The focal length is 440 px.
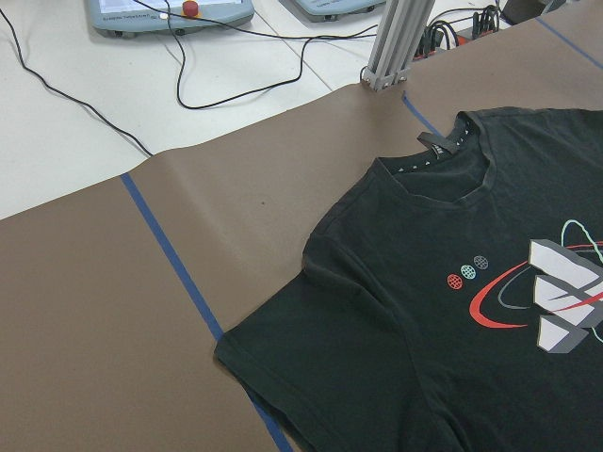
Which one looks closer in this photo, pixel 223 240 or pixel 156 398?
pixel 156 398

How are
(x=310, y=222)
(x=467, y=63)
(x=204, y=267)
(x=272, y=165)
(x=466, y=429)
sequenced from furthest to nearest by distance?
(x=467, y=63) > (x=272, y=165) > (x=310, y=222) > (x=204, y=267) > (x=466, y=429)

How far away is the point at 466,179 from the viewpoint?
569 mm

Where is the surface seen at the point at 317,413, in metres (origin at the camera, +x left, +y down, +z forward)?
(-0.014, 0.168, 0.396)

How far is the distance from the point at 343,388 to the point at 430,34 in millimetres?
682

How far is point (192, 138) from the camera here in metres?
0.695

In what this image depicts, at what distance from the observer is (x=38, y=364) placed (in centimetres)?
39.2

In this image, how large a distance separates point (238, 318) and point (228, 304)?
0.018m

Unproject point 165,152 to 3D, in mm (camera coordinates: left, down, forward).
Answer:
(166, -93, 533)

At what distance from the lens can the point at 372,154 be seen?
580mm

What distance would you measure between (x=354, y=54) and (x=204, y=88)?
31.1 centimetres

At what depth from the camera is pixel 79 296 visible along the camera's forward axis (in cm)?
43.0

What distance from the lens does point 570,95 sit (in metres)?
0.707

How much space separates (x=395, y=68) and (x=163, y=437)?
540 millimetres

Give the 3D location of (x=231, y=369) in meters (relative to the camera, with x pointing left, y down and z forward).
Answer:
(0.066, 0.131, 0.408)

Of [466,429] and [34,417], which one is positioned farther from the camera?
[466,429]

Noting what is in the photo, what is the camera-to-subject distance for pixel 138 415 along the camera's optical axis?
380 millimetres

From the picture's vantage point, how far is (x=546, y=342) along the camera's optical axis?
463 mm

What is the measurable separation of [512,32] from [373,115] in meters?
0.376

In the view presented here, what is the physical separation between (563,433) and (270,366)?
0.936 ft

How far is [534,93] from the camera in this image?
698 millimetres

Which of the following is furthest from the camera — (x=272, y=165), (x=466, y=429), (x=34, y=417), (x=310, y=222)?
(x=272, y=165)

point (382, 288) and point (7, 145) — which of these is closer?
point (382, 288)
